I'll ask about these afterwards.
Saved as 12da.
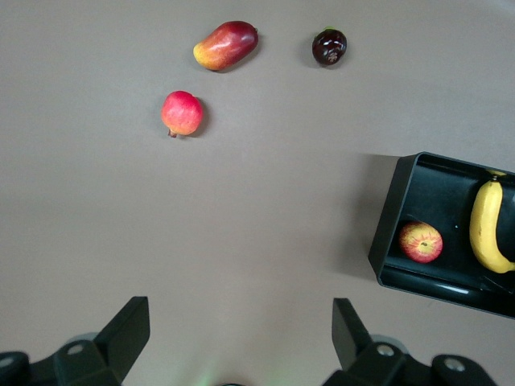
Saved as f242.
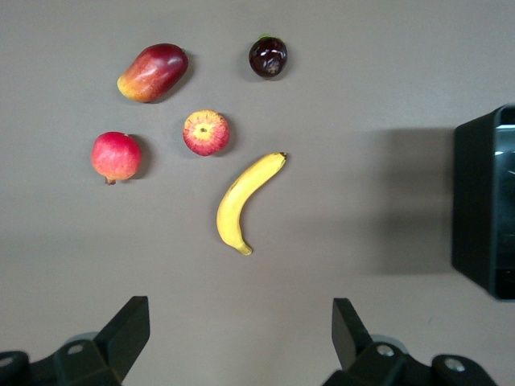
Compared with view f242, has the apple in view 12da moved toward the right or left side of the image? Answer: right
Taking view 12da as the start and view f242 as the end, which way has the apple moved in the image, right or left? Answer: left
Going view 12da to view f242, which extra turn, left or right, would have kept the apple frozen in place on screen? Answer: left
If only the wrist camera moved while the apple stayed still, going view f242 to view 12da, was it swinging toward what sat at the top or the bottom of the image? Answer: the top
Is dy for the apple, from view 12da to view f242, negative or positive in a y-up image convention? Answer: positive
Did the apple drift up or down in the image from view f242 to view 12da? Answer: down
